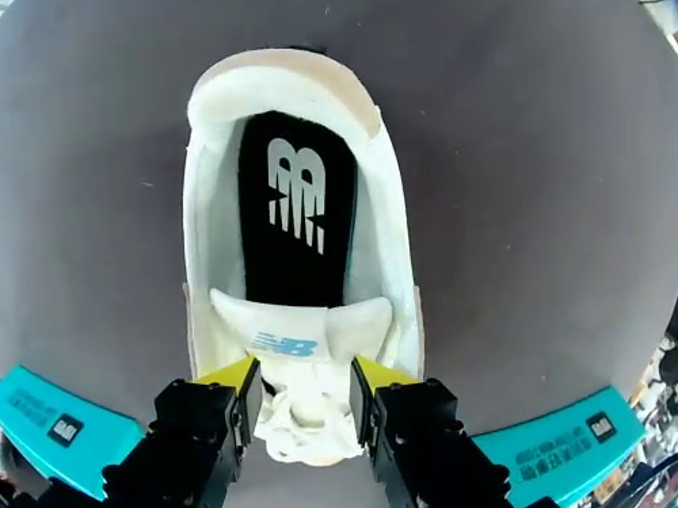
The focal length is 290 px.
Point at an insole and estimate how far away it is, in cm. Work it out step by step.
Location: (298, 168)
Edge pixels: (241, 207), (353, 212)
Apparent size = √((353 - 241)² + (212 - 207)²) = 112 px
Real size ≈ 5.7 cm
Depth = focal length × real size / apparent size = 290 × 5.7 / 112 = 14.8 cm
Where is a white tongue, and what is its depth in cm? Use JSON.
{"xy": [256, 331], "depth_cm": 11.9}
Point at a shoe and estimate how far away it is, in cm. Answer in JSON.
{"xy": [256, 184], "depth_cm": 14.0}
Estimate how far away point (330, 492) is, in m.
0.313
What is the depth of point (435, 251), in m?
0.187
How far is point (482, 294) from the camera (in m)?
0.195
